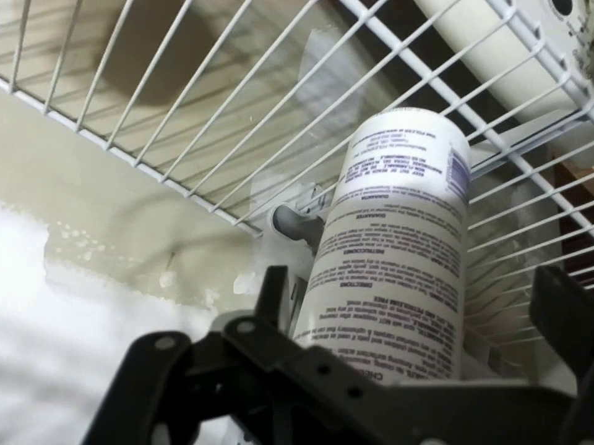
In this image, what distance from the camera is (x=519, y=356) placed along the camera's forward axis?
500mm

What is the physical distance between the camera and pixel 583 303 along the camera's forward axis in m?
0.12

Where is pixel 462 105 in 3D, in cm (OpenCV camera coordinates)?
(9.8, -6.9, 26.4)

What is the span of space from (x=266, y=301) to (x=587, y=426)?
0.274 feet

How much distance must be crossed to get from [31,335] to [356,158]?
10.65 inches

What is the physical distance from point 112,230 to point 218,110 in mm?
158

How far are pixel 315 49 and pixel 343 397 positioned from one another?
0.23 m

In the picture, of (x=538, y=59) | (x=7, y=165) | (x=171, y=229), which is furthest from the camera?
(x=171, y=229)

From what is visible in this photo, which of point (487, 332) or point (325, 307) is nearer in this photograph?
point (325, 307)

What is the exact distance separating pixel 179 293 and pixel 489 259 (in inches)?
10.81

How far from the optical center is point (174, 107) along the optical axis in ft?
1.08

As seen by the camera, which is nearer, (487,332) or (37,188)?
(37,188)

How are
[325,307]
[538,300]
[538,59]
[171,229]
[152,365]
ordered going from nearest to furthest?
[152,365] → [538,300] → [325,307] → [538,59] → [171,229]

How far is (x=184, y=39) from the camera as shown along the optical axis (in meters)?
0.28

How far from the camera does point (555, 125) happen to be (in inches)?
10.32

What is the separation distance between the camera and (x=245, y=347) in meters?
0.11

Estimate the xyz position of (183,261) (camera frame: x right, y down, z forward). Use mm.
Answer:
(-105, 36, 429)

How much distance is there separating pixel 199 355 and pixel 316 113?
221mm

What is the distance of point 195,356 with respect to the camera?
113 mm

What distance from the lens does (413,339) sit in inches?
7.23

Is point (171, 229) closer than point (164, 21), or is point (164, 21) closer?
point (164, 21)

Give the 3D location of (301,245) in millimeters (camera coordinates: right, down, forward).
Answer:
(4, 19, 379)

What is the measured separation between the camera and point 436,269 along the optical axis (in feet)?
0.67
